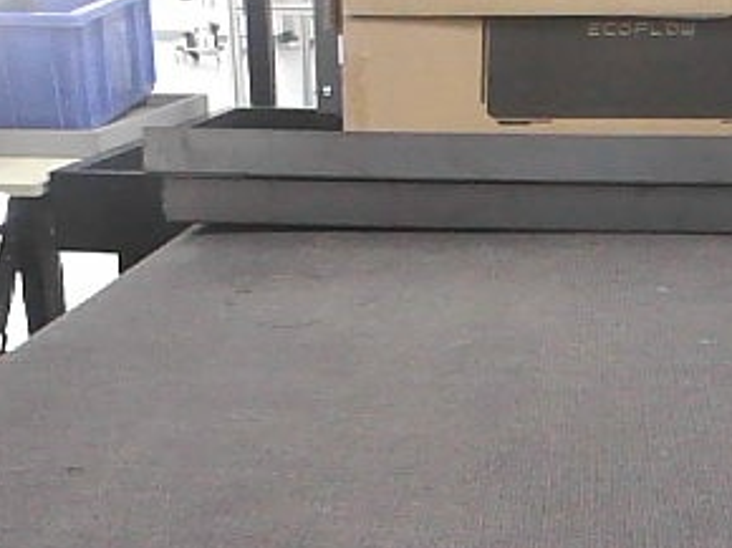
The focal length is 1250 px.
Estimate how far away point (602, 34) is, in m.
0.976
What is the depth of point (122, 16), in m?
1.638
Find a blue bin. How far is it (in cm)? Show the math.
Position in the image: (66, 66)
Edges: (10, 14), (16, 127)
Apparent size = sqrt((16 - 10)^2 + (127 - 14)^2) = 113 px
Real size ≈ 13.3 cm
Depth = focal length * real size / apparent size = 1250 * 13.3 / 113 = 147.1 cm
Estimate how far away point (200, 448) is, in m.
0.595
